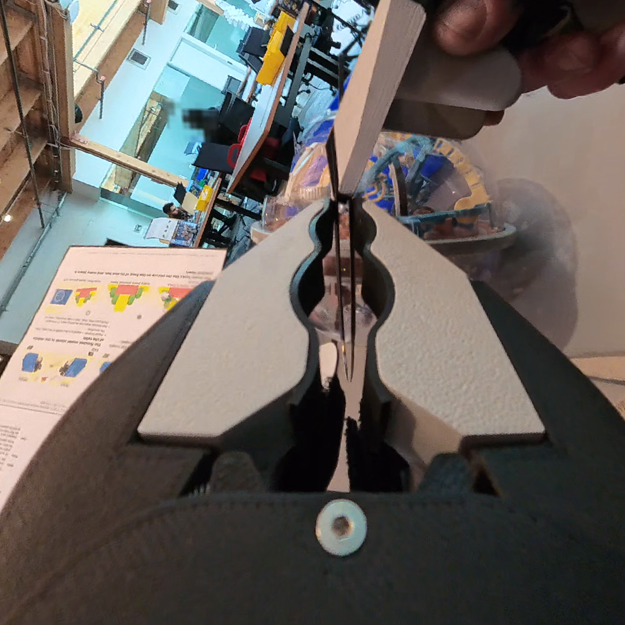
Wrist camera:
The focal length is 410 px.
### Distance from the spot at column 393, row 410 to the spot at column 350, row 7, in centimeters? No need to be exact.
around 465 cm

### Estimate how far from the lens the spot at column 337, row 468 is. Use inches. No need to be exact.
around 19 in

